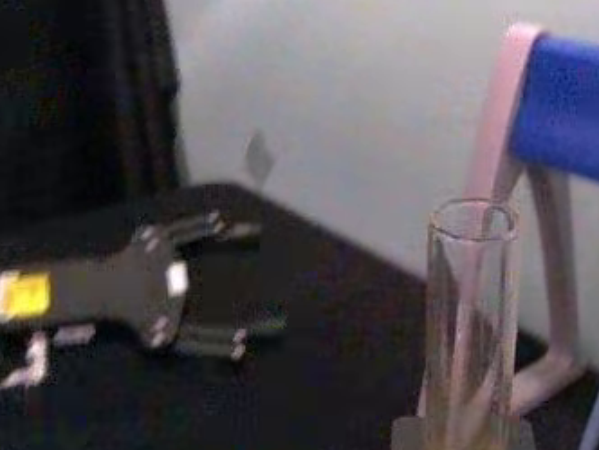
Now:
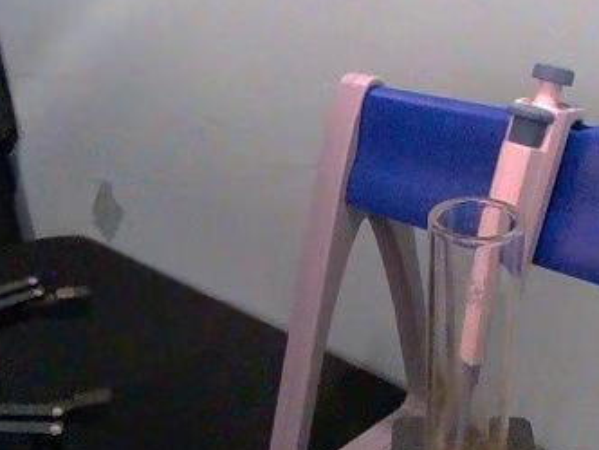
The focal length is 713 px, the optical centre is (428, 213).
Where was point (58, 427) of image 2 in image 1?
[241, 349]
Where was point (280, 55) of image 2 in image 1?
[433, 8]
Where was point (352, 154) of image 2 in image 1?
[517, 105]
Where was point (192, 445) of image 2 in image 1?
[348, 379]
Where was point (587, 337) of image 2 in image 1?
out of view
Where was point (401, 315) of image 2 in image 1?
[552, 266]
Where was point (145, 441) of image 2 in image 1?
[306, 373]
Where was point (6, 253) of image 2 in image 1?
[171, 197]
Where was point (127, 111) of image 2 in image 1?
[281, 64]
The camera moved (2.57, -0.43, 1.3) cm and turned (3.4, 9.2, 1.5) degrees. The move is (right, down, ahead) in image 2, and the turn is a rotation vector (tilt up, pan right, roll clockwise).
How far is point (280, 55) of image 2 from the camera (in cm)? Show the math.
Same point in image 1: (433, 8)
Lens distortion: small
Without the rotation = (433, 8) rotated by (-3.4, -9.2, -1.5) degrees = (314, 52)
Parallax in x = 314 - 280 = 34 px
Pixels from centre = 314 - 428 = -114 px
Depth = (focal length × move right - pixels from centre × move ahead) / parallax = (713 × 2.57 - (-114) × 1.3) / 34 = (1832.41 - (-148.2)) / 34 = 1980.61 / 34 = 58.3 cm
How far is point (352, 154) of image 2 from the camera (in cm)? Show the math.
Same point in image 1: (517, 105)
Lens distortion: small
Without the rotation = (517, 105) rotated by (-3.4, -9.2, -1.5) degrees = (400, 148)
Parallax in x = 400 - 352 = 48 px
Pixels from centre = 400 - 428 = -28 px
Depth = (focal length × move right - pixels from centre × move ahead) / parallax = (713 × 2.57 - (-28) × 1.3) / 48 = (1832.41 - (-36.4)) / 48 = 1868.81 / 48 = 38.9 cm
